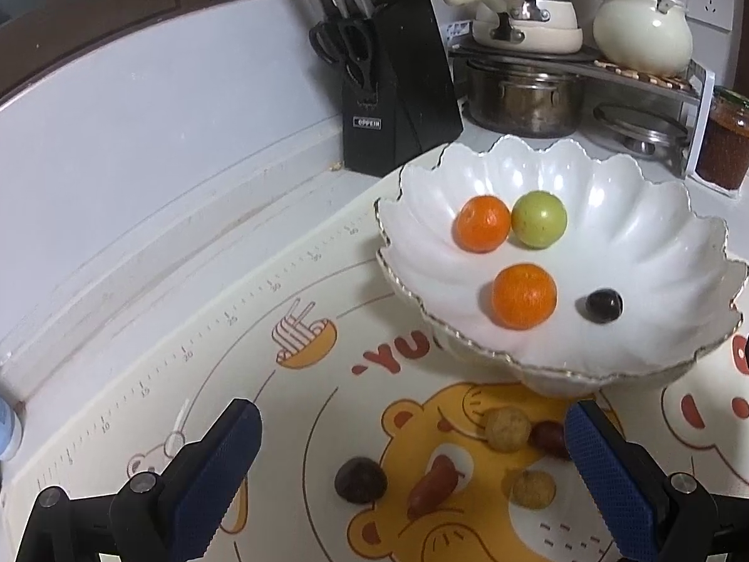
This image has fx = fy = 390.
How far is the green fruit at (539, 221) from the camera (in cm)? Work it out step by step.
Real span ≈ 4.8 cm
Edge pixels: (539, 190), (539, 248)
Span in pixels = 248 - 190 = 58 px
Distance = focal length · real span / span in pixels = 390 · 4.8 / 58 = 32.3 cm
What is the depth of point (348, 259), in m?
0.35
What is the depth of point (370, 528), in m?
0.18
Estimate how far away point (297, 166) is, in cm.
44.8
